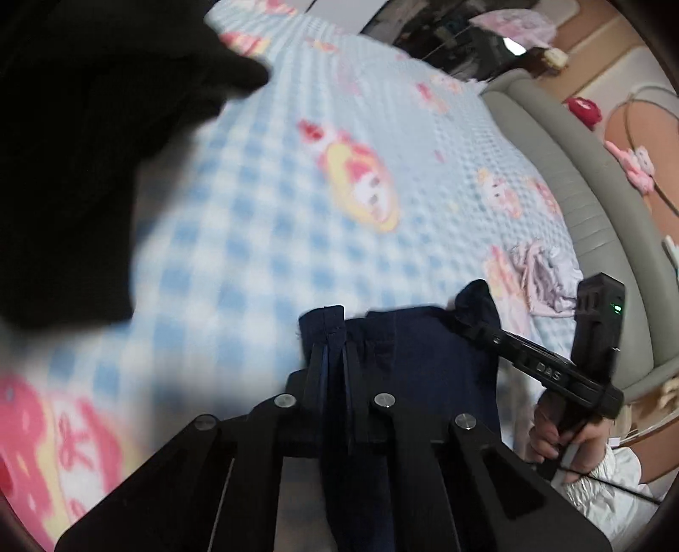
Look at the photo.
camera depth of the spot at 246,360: 11.8 centimetres
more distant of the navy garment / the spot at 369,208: the spot at 369,208
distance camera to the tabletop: not in the image
